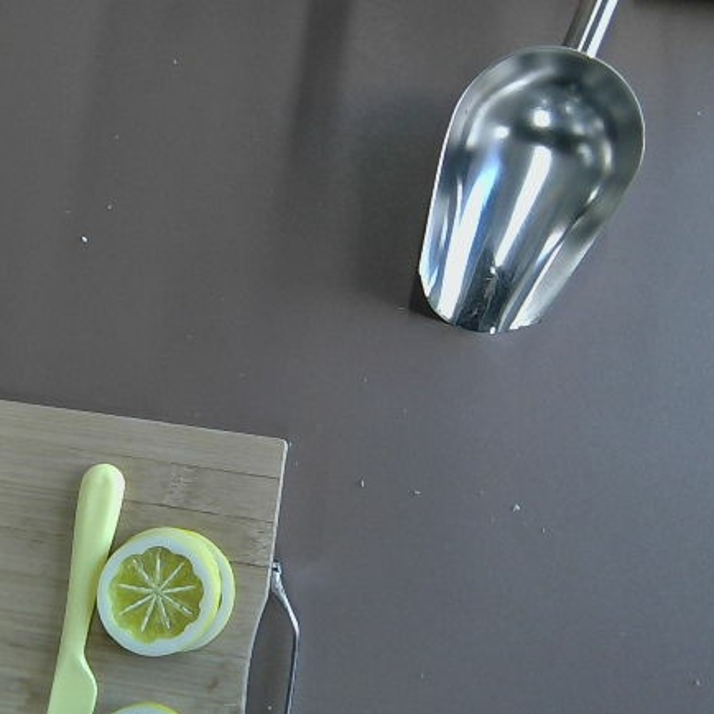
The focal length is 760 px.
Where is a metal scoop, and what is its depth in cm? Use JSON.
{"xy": [522, 191], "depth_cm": 40.4}
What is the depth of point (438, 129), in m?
0.436
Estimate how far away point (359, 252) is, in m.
0.427
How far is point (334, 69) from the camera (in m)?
0.445
